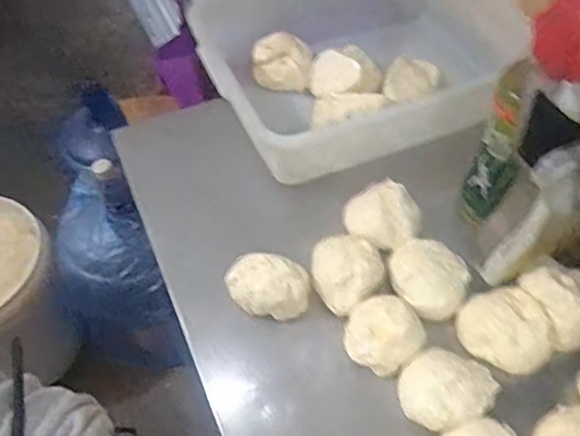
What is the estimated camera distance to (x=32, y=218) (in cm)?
121.7

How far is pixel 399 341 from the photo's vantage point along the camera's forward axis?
52.1cm

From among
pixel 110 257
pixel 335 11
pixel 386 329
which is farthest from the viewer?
pixel 110 257

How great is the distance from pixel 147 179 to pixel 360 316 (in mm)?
319

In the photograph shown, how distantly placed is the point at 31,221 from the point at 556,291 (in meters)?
1.01

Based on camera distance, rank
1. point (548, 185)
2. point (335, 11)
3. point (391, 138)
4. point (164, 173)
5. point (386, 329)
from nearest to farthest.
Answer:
1. point (548, 185)
2. point (386, 329)
3. point (391, 138)
4. point (164, 173)
5. point (335, 11)

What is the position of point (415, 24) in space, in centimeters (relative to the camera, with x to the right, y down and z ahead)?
(17.1, -26.1, 81.7)

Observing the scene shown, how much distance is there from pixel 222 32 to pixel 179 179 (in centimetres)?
18.4

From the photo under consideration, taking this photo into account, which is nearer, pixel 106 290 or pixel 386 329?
pixel 386 329

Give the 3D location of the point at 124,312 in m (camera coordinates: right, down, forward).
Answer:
(-0.310, 0.177, 1.146)

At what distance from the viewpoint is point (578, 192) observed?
1.556 feet

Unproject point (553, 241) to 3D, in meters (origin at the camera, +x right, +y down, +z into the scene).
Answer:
(0.235, 0.021, 0.536)

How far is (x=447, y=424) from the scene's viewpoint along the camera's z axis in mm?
485

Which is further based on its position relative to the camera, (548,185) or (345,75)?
(345,75)

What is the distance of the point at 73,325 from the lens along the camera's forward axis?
1145 mm

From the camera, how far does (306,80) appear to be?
738 millimetres

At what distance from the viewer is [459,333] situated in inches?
21.39

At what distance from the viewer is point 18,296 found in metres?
1.12

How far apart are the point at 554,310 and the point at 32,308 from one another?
0.92 m

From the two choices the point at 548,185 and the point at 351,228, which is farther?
the point at 351,228

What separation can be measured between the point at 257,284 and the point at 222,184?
0.20 metres

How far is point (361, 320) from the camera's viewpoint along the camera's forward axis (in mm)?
529

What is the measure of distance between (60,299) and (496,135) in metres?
0.86
